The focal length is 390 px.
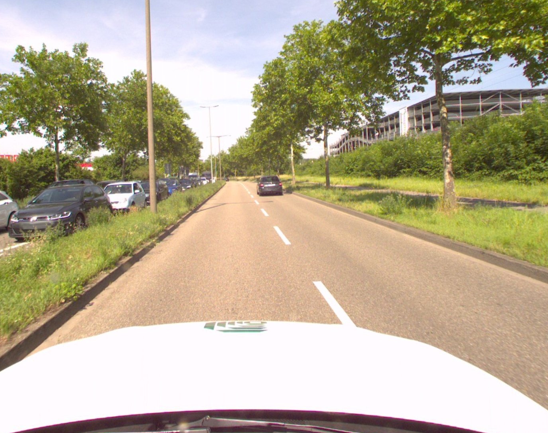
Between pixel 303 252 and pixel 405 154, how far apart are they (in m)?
34.2

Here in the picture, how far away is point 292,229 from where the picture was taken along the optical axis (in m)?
10.4

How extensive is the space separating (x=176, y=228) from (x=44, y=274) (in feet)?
20.4

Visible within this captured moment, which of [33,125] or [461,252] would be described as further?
[33,125]

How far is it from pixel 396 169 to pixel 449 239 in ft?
109

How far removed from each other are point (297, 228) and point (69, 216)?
6113 mm

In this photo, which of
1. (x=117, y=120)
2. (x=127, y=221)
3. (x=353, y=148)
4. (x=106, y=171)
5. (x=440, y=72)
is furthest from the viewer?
(x=353, y=148)

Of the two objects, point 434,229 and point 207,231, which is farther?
point 207,231

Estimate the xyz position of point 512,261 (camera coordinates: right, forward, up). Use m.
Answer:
(3.53, 6.37, -0.63)

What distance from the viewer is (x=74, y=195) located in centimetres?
1232

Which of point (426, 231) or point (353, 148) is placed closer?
point (426, 231)

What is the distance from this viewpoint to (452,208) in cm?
1138

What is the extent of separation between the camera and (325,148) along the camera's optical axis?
26.0 metres

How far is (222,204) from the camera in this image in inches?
763

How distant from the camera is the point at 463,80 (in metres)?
14.2

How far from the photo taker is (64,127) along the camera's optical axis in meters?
25.7

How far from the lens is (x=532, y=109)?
23.6 meters

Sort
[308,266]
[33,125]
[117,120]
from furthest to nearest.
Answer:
[117,120] → [33,125] → [308,266]

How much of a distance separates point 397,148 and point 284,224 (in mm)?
39005

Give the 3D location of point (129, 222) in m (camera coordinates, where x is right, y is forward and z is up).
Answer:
(-3.88, 9.91, -0.16)

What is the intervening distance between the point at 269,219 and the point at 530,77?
900 centimetres

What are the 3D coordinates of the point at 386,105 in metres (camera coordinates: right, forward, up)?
(7.06, 25.11, 7.08)

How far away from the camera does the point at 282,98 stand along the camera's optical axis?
2409 cm
